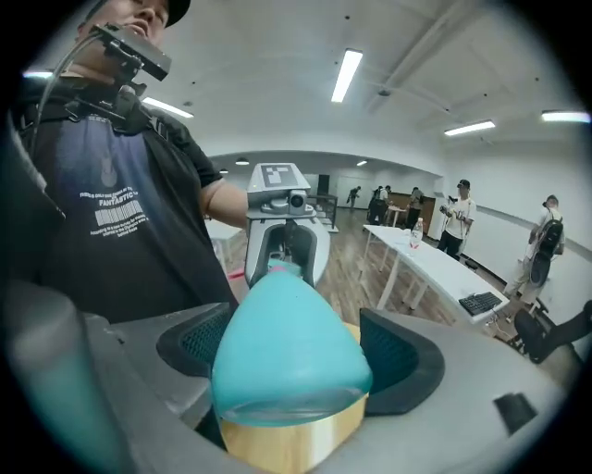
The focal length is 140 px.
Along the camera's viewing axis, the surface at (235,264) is 230 centimetres out.
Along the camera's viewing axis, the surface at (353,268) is 228 centimetres out.
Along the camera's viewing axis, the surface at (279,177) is 22 centimetres out.
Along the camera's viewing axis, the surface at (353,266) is 236 centimetres out.
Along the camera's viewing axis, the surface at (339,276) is 209 centimetres out.
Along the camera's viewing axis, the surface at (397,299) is 156 centimetres out.
